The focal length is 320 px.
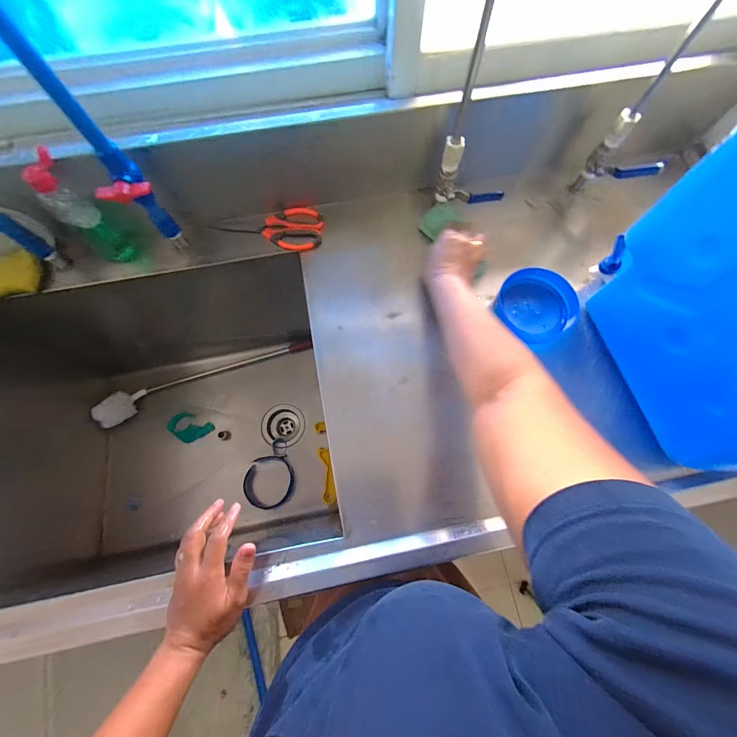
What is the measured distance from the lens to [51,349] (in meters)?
0.694

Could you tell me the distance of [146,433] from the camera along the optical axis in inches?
35.05

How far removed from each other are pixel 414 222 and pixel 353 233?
119 mm

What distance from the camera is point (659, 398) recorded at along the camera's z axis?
42.6cm

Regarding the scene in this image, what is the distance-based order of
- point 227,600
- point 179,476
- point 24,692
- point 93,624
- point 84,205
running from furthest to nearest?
1. point 179,476
2. point 24,692
3. point 84,205
4. point 93,624
5. point 227,600

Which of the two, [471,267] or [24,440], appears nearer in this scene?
[471,267]

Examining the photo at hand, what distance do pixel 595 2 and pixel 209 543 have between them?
95.9 cm

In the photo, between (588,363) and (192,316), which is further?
(192,316)

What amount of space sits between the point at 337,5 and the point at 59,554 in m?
1.163

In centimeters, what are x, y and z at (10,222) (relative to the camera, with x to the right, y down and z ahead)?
(-51.3, -21.0, 46.0)

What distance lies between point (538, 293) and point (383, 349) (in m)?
0.267

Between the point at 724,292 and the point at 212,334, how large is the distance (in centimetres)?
113.7

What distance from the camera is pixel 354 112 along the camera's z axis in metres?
0.452

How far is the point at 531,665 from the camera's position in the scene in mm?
157

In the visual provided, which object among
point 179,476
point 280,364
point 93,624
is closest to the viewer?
point 93,624

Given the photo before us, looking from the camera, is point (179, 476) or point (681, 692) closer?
point (681, 692)

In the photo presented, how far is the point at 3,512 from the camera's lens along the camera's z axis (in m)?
0.584

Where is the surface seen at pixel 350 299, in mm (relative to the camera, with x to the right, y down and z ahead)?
(-30, -112, 524)

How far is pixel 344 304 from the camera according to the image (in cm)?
52.2

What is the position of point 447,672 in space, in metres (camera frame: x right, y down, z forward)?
(0.044, 0.168, 0.178)

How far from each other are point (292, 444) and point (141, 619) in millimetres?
428

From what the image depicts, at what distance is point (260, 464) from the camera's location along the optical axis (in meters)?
0.809

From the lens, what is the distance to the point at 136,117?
19.64 inches
